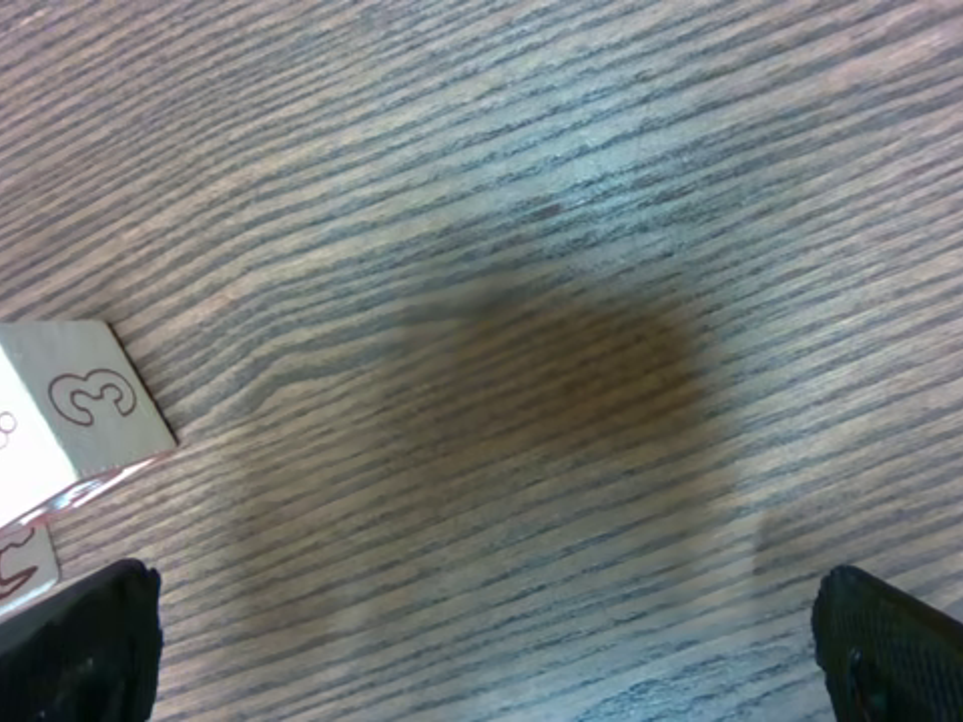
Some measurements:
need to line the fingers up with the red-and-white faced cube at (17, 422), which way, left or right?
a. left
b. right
a
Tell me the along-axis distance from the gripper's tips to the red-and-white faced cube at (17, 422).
2.1 centimeters
